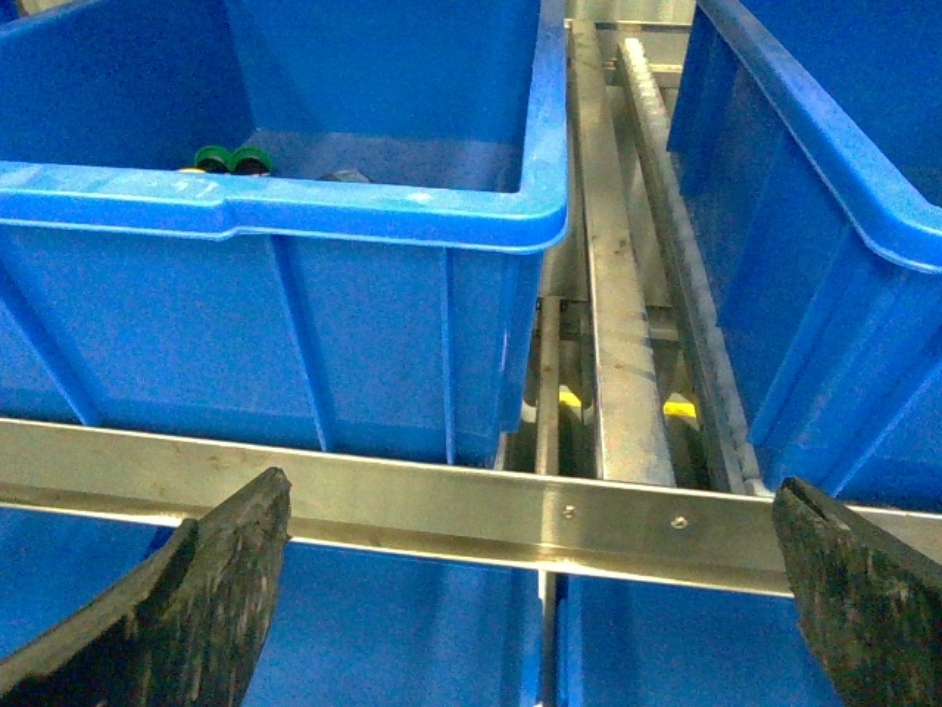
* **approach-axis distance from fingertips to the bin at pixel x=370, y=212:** 12 cm.
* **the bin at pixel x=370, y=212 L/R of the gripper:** Left.
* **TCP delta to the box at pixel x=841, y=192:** Right 13 cm, up 1 cm, forward 15 cm.
